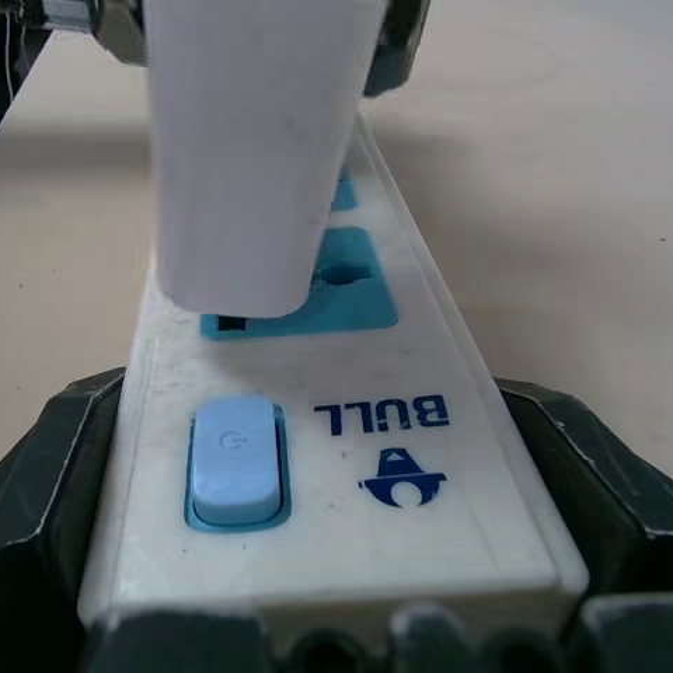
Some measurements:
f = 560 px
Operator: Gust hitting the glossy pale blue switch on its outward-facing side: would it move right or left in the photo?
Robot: right
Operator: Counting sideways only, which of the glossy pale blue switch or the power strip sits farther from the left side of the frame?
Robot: the power strip
